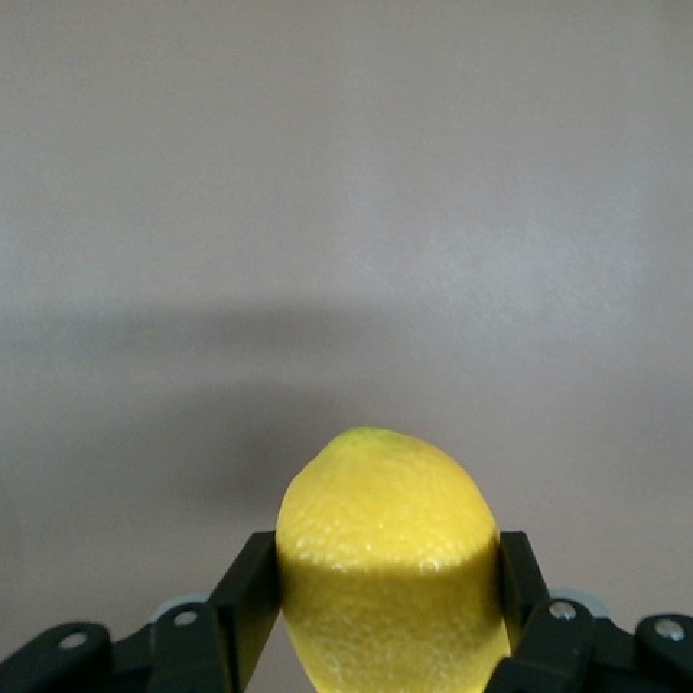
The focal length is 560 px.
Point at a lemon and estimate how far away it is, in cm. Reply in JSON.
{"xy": [386, 527], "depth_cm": 13.7}
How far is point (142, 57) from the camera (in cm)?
34.0
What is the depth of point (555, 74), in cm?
35.4
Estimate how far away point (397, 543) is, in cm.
13.5
